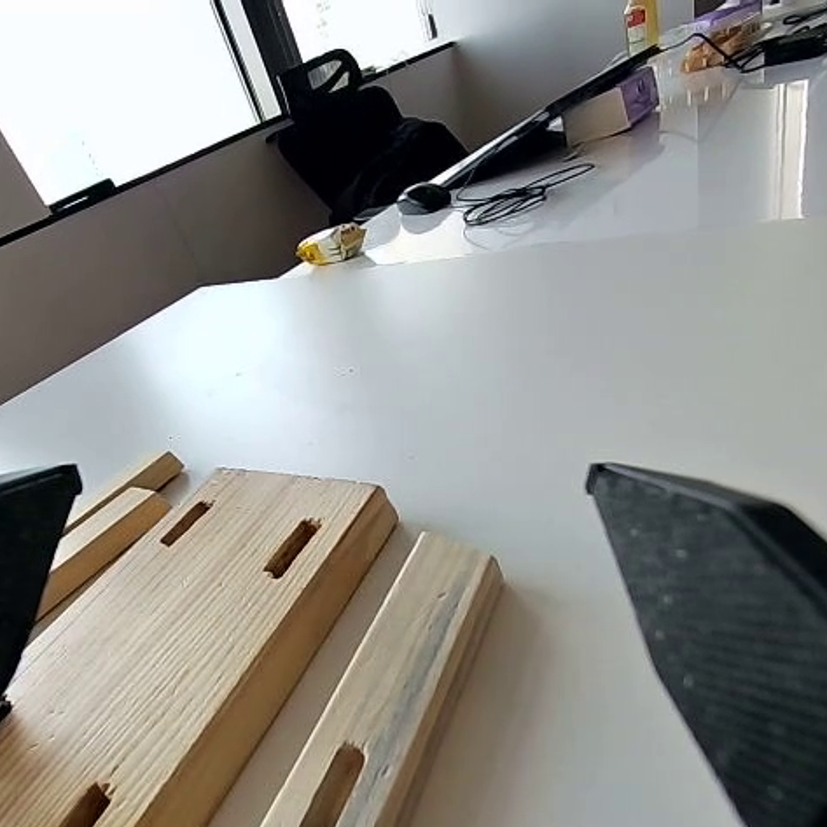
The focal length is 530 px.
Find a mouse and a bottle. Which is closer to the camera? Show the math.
Mouse: at (422, 200), depth ≈ 82.3 cm
Bottle: at (644, 30), depth ≈ 116.1 cm
Comparison: 82.3 < 116.1
Answer: mouse
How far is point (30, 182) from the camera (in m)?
1.36
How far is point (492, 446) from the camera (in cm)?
30.5
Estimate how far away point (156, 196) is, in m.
1.53
